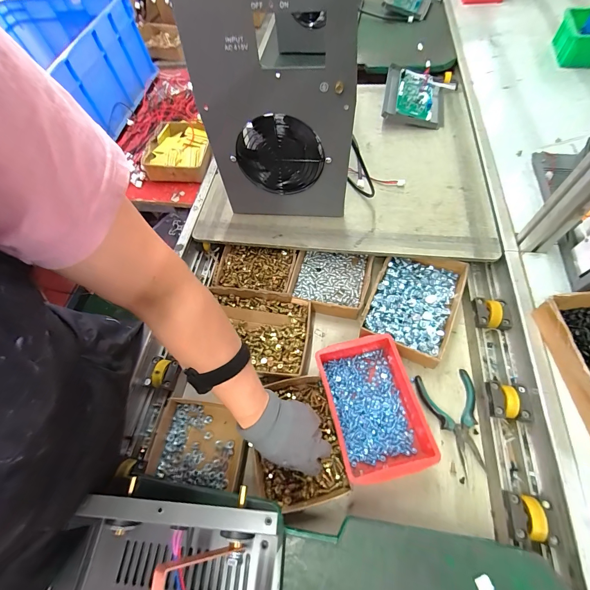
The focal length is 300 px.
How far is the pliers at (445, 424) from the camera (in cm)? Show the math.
Edges: (415, 376), (464, 482)
Physical size across the view ≈ 18.5 cm
Size in the image = √((464 - 415)² + (482 - 376)²) = 117 px
Depth = focal length · physical size / size in the image = 300 · 18.5 / 117 = 47.4 cm
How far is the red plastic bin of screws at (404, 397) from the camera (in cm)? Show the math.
Edges: (358, 338), (397, 477)
Physical size across the view ≈ 23.0 cm
Size in the image = √((397 - 358)² + (477 - 338)²) = 144 px
Depth = focal length · physical size / size in the image = 300 · 23.0 / 144 = 47.9 cm
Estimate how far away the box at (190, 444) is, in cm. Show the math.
Edges: (152, 442), (244, 457)
Physical size across the view ≈ 15.1 cm
Size in the image = √((244 - 152)² + (457 - 442)²) = 93 px
Depth = focal length · physical size / size in the image = 300 · 15.1 / 93 = 48.7 cm
